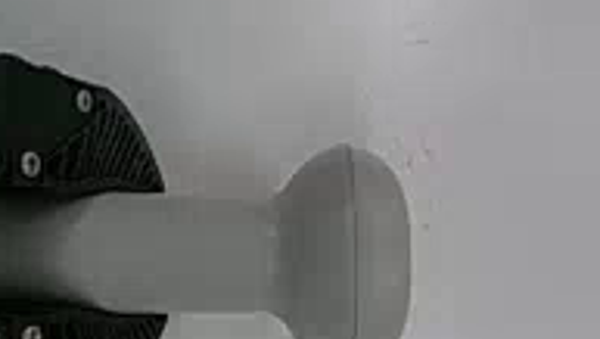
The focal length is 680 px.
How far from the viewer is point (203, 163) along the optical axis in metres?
0.26

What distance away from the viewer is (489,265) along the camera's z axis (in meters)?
0.32

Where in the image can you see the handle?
(216,253)

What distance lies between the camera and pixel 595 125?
1.261 ft

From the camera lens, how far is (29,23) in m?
0.24

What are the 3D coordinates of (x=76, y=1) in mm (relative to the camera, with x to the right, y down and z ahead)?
(-76, -57, 251)

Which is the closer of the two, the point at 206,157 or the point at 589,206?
the point at 206,157

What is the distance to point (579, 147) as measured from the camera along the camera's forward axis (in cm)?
37.4

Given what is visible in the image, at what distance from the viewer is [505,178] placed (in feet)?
1.11

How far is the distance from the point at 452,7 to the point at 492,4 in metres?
0.03

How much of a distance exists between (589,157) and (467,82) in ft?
0.32

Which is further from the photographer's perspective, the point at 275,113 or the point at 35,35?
the point at 275,113

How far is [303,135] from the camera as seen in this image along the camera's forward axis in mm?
286

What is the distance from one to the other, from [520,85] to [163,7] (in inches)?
7.56

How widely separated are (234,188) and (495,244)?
141 millimetres

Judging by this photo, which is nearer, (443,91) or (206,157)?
(206,157)

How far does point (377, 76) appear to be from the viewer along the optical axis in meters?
0.31

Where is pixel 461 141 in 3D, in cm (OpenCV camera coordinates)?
(8.0, -1.4, 33.0)
